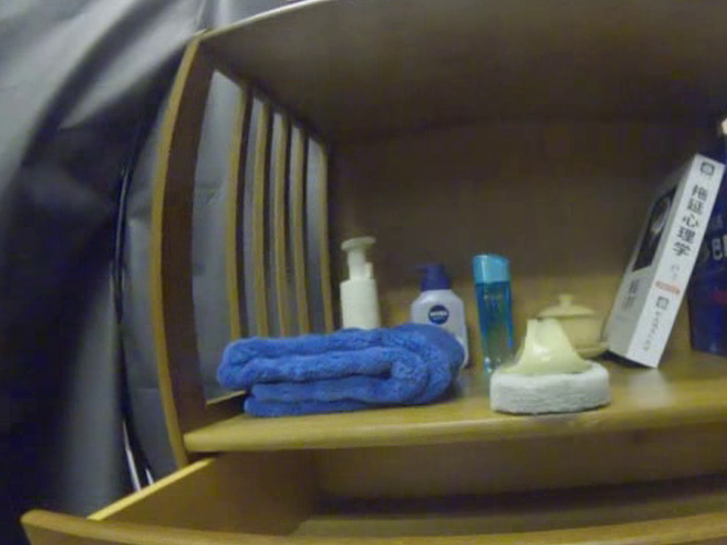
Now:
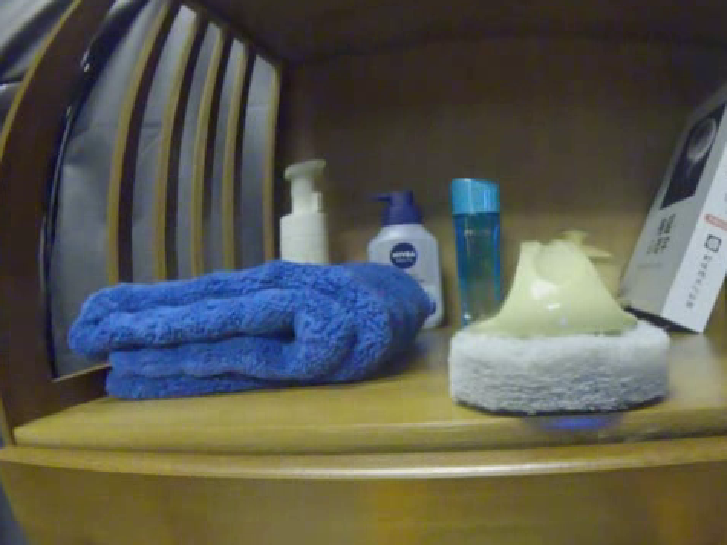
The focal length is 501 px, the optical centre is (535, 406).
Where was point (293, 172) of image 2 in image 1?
[349, 245]
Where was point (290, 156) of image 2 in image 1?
[341, 227]
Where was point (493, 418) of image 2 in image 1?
[514, 417]
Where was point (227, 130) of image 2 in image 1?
[295, 207]
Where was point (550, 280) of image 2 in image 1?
[542, 345]
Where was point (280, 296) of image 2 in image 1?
[383, 351]
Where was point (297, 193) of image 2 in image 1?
[353, 263]
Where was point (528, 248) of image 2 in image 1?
[530, 320]
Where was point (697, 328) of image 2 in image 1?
[652, 364]
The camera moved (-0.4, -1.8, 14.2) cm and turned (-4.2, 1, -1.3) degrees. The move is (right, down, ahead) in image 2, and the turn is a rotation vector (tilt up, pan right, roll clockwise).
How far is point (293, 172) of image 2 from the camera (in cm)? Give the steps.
Match in image 1: (349, 245)
Lens distortion: too large to triangulate
Depth ~ 35.4 cm
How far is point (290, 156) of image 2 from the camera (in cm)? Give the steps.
Match in image 1: (341, 227)
Lens distortion: too large to triangulate
Depth ~ 41.5 cm
